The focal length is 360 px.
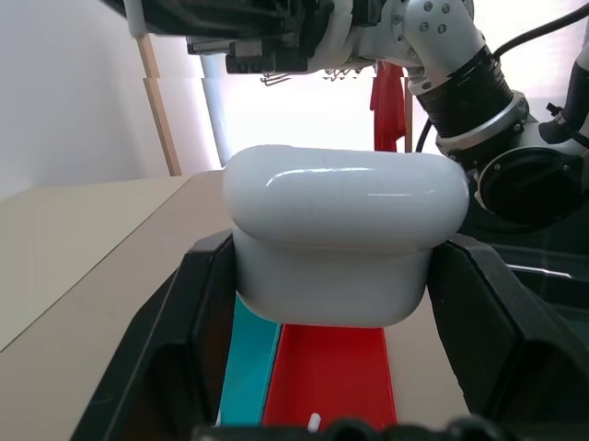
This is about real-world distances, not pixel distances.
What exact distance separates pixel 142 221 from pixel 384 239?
0.569 m

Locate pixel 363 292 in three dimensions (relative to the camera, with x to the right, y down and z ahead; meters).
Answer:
(0.017, 0.018, 0.091)

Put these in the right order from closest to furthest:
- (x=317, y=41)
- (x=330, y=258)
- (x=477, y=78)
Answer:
(x=330, y=258) → (x=317, y=41) → (x=477, y=78)

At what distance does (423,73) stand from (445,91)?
0.020m

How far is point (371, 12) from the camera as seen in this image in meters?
0.202

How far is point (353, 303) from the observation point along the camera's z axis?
0.093 metres

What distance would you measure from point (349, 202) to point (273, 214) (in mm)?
16

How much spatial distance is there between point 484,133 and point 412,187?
0.726 ft

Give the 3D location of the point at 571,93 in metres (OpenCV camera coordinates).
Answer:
(0.184, -0.086, 0.235)

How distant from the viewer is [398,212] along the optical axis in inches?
2.92

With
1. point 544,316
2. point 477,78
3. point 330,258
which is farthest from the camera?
point 477,78

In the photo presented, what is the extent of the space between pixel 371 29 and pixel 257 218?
0.191 meters

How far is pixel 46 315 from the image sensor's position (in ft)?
1.245

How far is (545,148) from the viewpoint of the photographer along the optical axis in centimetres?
24.5

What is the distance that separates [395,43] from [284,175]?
0.632ft

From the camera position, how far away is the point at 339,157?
7.8cm

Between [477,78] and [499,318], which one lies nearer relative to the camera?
[499,318]

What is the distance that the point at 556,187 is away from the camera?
0.820 feet

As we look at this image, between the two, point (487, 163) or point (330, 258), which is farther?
point (487, 163)

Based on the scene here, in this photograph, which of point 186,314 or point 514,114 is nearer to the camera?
point 186,314

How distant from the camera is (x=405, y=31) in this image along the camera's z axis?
0.724ft

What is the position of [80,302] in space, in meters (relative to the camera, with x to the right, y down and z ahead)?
(-0.236, 0.090, 0.393)

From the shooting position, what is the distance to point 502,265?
7.4 centimetres
